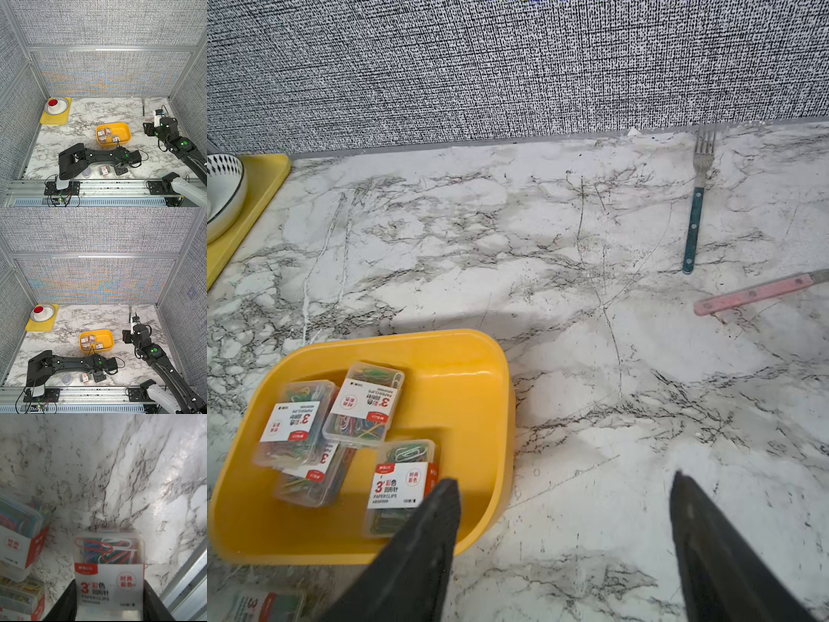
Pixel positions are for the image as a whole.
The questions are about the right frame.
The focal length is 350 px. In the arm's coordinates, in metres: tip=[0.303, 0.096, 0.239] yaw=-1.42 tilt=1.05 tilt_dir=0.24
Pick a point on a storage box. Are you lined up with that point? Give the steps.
Storage box: at (457, 388)
Where the gripper would land if lowered straight down: (609, 531)
Gap right in the image: about -0.149 m
Gap up in the image: about 0.119 m
Image right, in the arm's axes = (cos(yaw), sin(yaw)) = (cos(-1.42), sin(-1.42)) = (0.150, -0.989)
Image up, in the arm's axes = (-sin(yaw), cos(yaw)) = (0.989, 0.150)
Move = gap right * image right + gap up * image up = -0.149 * (0.150, -0.989) + 0.119 * (0.989, 0.150) = (0.095, 0.165) m
Target = tip + move = (0.303, 0.096) + (0.095, 0.165) = (0.398, 0.261) m
Distance to move = sqrt(0.095^2 + 0.165^2) = 0.190 m
Lined up (within 0.02 m)? 0.190 >= 0.02, so no
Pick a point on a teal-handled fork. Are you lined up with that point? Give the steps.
Teal-handled fork: at (694, 226)
Where the gripper would land if lowered straight down: (609, 531)
Gap right in the image: about 0.116 m
Gap up in the image: about 0.286 m
Image right, in the arm's axes = (cos(yaw), sin(yaw)) = (cos(-1.42), sin(-1.42)) = (0.150, -0.989)
Image up, in the arm's axes = (-sin(yaw), cos(yaw)) = (0.989, 0.150)
Move = gap right * image right + gap up * image up = 0.116 * (0.150, -0.989) + 0.286 * (0.989, 0.150) = (0.300, -0.072) m
Target = tip + move = (0.303, 0.096) + (0.300, -0.072) = (0.603, 0.024) m
Distance to move = sqrt(0.300^2 + (-0.072)^2) = 0.309 m
Lined up (within 0.02 m)? 0.309 >= 0.02, so no
